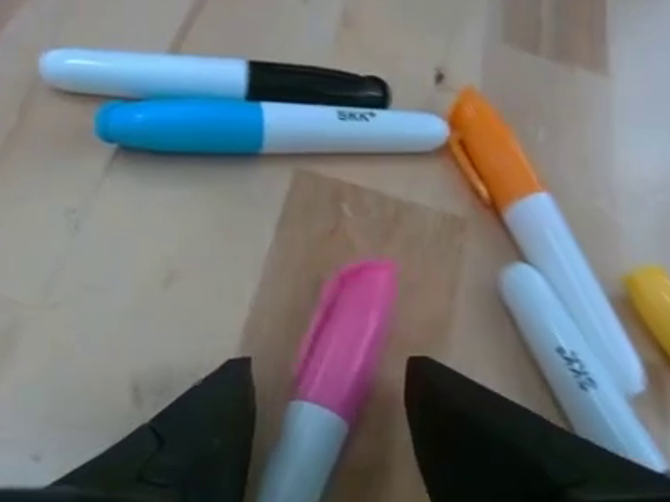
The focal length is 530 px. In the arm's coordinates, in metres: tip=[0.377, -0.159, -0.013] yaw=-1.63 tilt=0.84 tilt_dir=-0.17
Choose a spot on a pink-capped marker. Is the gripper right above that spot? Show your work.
Pink-capped marker: pixel (340, 346)
Where the gripper would land: (333, 384)
Offset right in the image ≈ 0.000 m
Offset up in the image ≈ 0.005 m
Image right, in the arm's axes = (cos(yaw), sin(yaw)) = (cos(-1.63), sin(-1.63)) = (-0.059, -0.998)
Image up, in the arm's axes = (-sin(yaw), cos(yaw)) = (0.998, -0.059)
Move = offset right × image right + offset up × image up = 0.000 × (-0.059, -0.998) + 0.005 × (0.998, -0.059) = (0.005, 0.000) m
Target = tip + move = (0.377, -0.159) + (0.005, 0.000) = (0.382, -0.159) m
Distance to move = √(0.005² + 0.000²) = 0.005 m
Lined up (within 0.02 m)? 0.005 < 0.02, so yes
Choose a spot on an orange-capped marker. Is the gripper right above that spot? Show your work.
Orange-capped marker: pixel (483, 141)
Where the gripper would land: (333, 384)
Offset right in the image ≈ 0.039 m
Offset up in the image ≈ 0.062 m
Image right, in the arm's axes = (cos(yaw), sin(yaw)) = (cos(-1.63), sin(-1.63)) = (-0.059, -0.998)
Image up, in the arm's axes = (-sin(yaw), cos(yaw)) = (0.998, -0.059)
Move = offset right × image right + offset up × image up = 0.039 × (-0.059, -0.998) + 0.062 × (0.998, -0.059) = (0.060, -0.043) m
Target = tip + move = (0.377, -0.159) + (0.060, -0.043) = (0.437, -0.202) m
Distance to move = √(0.060² + (-0.043)²) = 0.074 m
Lined up (within 0.02 m)? 0.074 ≥ 0.02, so no
